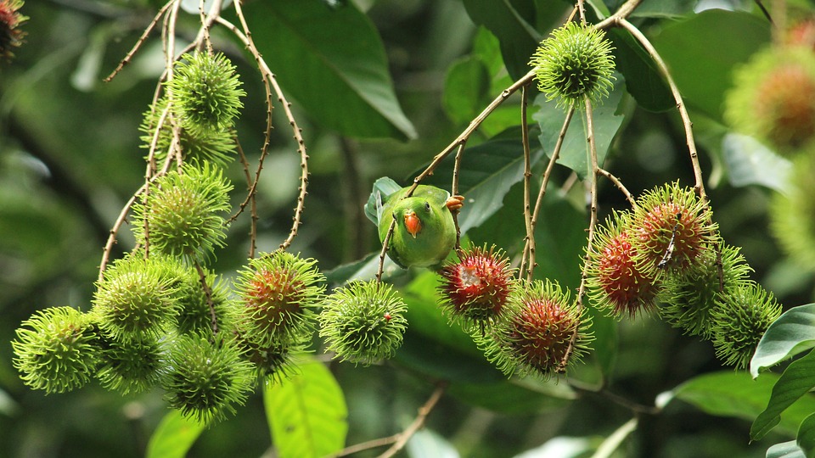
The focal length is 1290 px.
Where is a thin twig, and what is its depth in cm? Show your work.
Position in the image: (591, 224)
Edges: (560, 371), (591, 102)
Size in pixels = √((591 − 560)² + (371 − 102)²) = 271 px
Actual size ≈ 12.8 cm
Distance from the camera = focal length × actual size / size in pixels = 1290 × 12.8 / 271 = 60.9 cm
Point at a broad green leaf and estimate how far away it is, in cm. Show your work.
Position in the image: (486, 175)
Edges: (458, 215), (533, 131)
Size in pixels = √((533 − 458)² + (215 − 131)²) = 113 px
Actual size ≈ 6.6 cm
Distance from the camera = focal length × actual size / size in pixels = 1290 × 6.6 / 113 = 75.3 cm
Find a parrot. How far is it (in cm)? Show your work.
Position in the image: (414, 222)
Edges: (373, 187), (449, 252)
Size in pixels = √((449 − 373)² + (252 − 187)²) = 100 px
Actual size ≈ 5.0 cm
Distance from the camera = focal length × actual size / size in pixels = 1290 × 5.0 / 100 = 64.5 cm
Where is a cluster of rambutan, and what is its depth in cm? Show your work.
Position in the image: (175, 276)
Edges: (149, 388), (233, 68)
Size in pixels = √((233 − 149)² + (388 − 68)²) = 331 px
Actual size ≈ 16.4 cm
Distance from the camera = focal length × actual size / size in pixels = 1290 × 16.4 / 331 = 63.9 cm
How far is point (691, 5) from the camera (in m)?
0.750
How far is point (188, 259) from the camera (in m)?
0.670
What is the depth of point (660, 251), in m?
0.598
